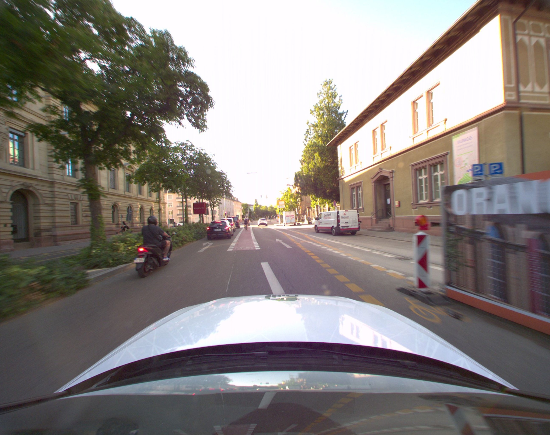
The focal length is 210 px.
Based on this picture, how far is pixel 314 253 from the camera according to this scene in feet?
28.0

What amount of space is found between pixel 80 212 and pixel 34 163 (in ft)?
18.0

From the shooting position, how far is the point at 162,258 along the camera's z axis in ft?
21.1

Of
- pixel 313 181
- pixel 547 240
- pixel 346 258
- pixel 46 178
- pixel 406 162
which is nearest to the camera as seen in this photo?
pixel 547 240

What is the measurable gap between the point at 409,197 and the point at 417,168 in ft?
6.37

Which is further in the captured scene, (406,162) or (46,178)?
(46,178)

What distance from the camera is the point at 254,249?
10.4m

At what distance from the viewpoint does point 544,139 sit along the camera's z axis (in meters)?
9.20

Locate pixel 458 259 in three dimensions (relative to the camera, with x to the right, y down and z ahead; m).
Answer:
(3.07, 0.72, 3.51)

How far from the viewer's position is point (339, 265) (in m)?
6.51

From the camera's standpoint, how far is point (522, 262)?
8.84ft

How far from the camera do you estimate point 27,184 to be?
15916mm

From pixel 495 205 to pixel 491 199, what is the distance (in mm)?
91

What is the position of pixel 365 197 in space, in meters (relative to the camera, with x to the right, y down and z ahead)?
(8.31, -1.82, 19.66)

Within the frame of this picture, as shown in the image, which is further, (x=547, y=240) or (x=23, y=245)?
(x=23, y=245)

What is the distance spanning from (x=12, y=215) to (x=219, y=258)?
18269 mm

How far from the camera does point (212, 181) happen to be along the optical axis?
20.4 m

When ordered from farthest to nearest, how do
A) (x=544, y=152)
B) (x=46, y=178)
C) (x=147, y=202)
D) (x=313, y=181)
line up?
(x=147, y=202) > (x=313, y=181) > (x=46, y=178) > (x=544, y=152)

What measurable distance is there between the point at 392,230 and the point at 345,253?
900 cm

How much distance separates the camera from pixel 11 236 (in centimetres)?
1478

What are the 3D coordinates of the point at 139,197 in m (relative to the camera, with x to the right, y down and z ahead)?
(-22.83, -3.12, 33.74)

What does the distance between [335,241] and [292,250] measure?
4155 millimetres

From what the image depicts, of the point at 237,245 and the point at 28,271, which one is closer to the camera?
the point at 28,271
